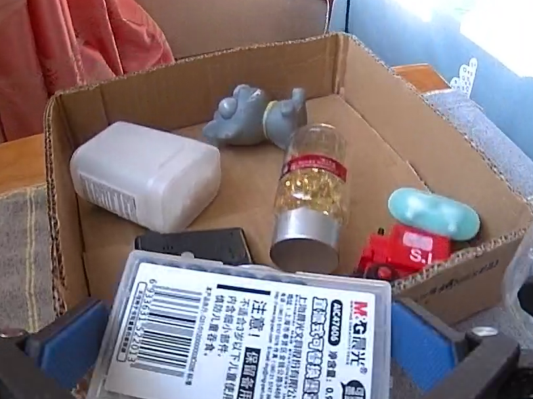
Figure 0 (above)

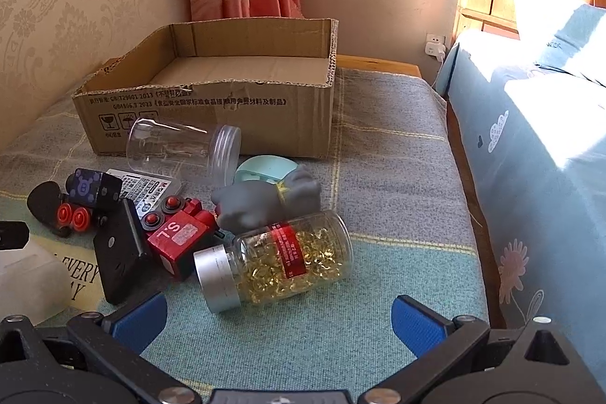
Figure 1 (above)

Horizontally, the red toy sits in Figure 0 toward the right.
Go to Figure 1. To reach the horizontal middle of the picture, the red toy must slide right.
